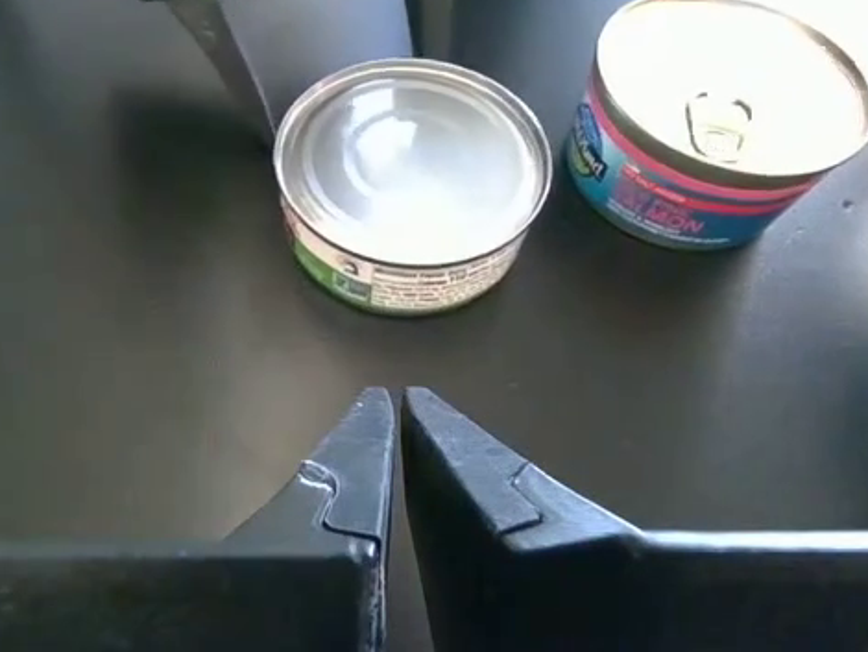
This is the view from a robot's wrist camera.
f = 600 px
**Question:** If the can at (412,146) shifted slightly right in the frame, would the horizontal distance between the can at (412,146) and the silver lid at (735,85) shrink?
**Answer:** yes

**Question:** If the image is turned a quarter turn counterclockwise, does the silver lid at (735,85) end up lower or higher than the can at (412,146)?
**Answer:** higher

